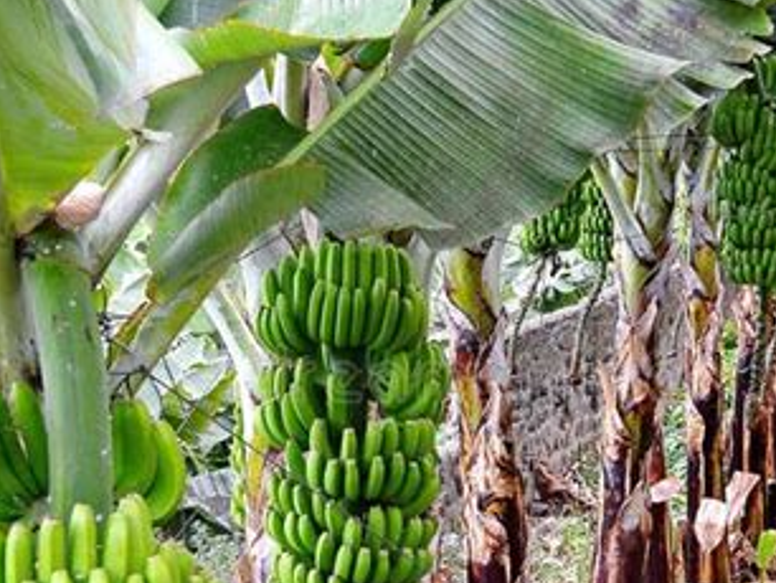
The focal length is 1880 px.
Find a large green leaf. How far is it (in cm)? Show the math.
Location: (521, 97)
Opposite edges: (318, 198), (734, 6)
Span in pixels = √((734 − 318)² + (198 − 6)²) = 458 px
Real span ≈ 75.4 cm
Depth = focal length × real span ÷ span in pixels = 1880 × 75.4 ÷ 458 = 309.5 cm
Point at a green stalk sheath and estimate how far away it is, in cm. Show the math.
Location: (72, 378)
Opposite edges: (54, 237), (100, 515)
Span in pixels = √((100 − 54)² + (515 − 237)²) = 282 px
Real span ≈ 35.4 cm
Depth = focal length × real span ÷ span in pixels = 1880 × 35.4 ÷ 282 = 236.0 cm
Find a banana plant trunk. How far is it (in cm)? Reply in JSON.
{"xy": [503, 566], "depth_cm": 478.5}
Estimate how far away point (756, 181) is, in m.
5.522
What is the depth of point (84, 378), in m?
2.364
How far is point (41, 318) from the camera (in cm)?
236.3
